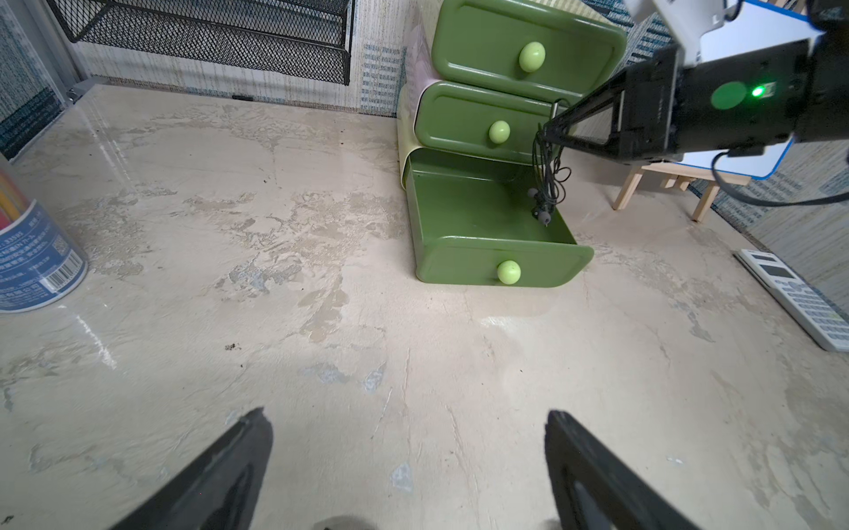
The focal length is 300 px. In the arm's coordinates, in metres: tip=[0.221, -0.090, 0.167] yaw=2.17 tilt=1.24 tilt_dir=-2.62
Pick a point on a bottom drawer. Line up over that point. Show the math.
Bottom drawer: pixel (476, 227)
Where the gripper would land: (362, 496)
Error right in the image ≈ 0.121 m
Error up in the image ≈ 0.273 m
Image right, in the arm's axes = (cos(yaw), sin(yaw)) = (cos(2.17), sin(2.17)) = (-0.564, 0.826)
Image up, in the arm's axes = (-sin(yaw), cos(yaw)) = (-0.826, -0.564)
Move = error right × image right + error up × image up = 0.121 × (-0.564, 0.826) + 0.273 × (-0.826, -0.564) = (-0.294, -0.054) m
Target = tip + move = (0.221, -0.090) + (-0.294, -0.054) = (-0.073, -0.144) m
Length of the move = √((-0.294)² + (-0.054)²) = 0.299 m
Lined up to begin with (within 0.02 m)? 0.299 ≥ 0.02, so no
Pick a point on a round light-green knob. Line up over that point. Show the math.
Round light-green knob: pixel (532, 58)
Where the gripper would land: (362, 496)
Error right in the image ≈ 0.109 m
Error up in the image ≈ 0.290 m
Image right, in the arm's axes = (cos(yaw), sin(yaw)) = (cos(2.17), sin(2.17)) = (-0.564, 0.826)
Image up, in the arm's axes = (-sin(yaw), cos(yaw)) = (-0.826, -0.564)
Move = error right × image right + error up × image up = 0.109 × (-0.564, 0.826) + 0.290 × (-0.826, -0.564) = (-0.301, -0.074) m
Target = tip + move = (0.221, -0.090) + (-0.301, -0.074) = (-0.080, -0.164) m
Length of the move = √((-0.301)² + (-0.074)²) = 0.310 m
Lined up to begin with (within 0.02 m)? 0.310 ≥ 0.02, so no
